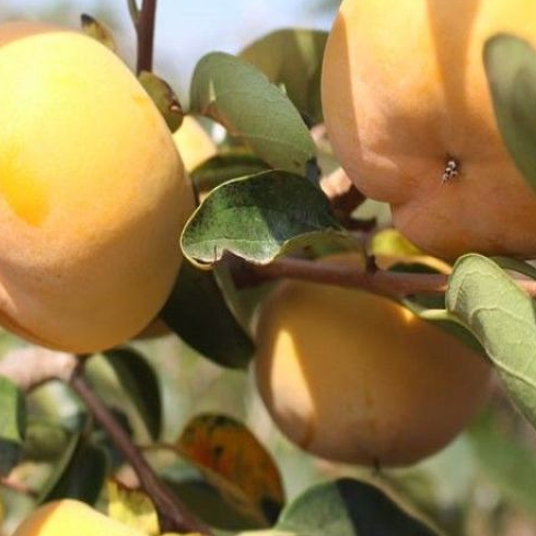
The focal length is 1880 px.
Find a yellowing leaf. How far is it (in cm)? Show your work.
Pixel: (234, 458)
Endpoints: (190, 420), (283, 501)
Size in pixels = √((283 − 190)² + (501 − 420)²) = 123 px
Real size ≈ 3.3 cm
Depth = focal length × real size ÷ size in pixels = 1880 × 3.3 ÷ 123 = 50.4 cm
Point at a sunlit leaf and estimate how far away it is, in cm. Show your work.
Pixel: (263, 219)
Endpoints: (182, 232), (330, 212)
Size in pixels = √((330 − 182)² + (232 − 212)²) = 149 px
Real size ≈ 3.1 cm
Depth = focal length × real size ÷ size in pixels = 1880 × 3.1 ÷ 149 = 39.1 cm
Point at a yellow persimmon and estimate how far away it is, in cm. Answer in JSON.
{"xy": [50, 187], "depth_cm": 38.6}
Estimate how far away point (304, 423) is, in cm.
47.9
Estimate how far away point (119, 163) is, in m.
0.390
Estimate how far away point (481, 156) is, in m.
0.367
